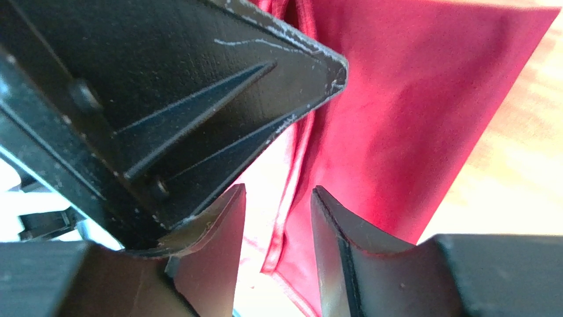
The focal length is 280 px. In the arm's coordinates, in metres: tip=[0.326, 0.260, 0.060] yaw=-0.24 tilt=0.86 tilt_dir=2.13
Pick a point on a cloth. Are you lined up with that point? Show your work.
Cloth: pixel (436, 53)
Spot straight below the gripper: (319, 168)
Error right in the image ~ 0.059 m
Error up in the image ~ 0.067 m
Image right, in the arm's axes = (cos(yaw), sin(yaw)) = (cos(-0.24), sin(-0.24)) = (0.971, -0.238)
Image up, in the arm's axes = (-sin(yaw), cos(yaw)) = (0.238, 0.971)
Move = error right * image right + error up * image up = 0.059 * (0.971, -0.238) + 0.067 * (0.238, 0.971) = (0.073, 0.051) m
Target = tip + move = (0.326, 0.260) + (0.073, 0.051) = (0.399, 0.311) m
Length of the move = sqrt(0.073**2 + 0.051**2) = 0.089 m
Lined up (within 0.02 m)? 0.089 >= 0.02, so no
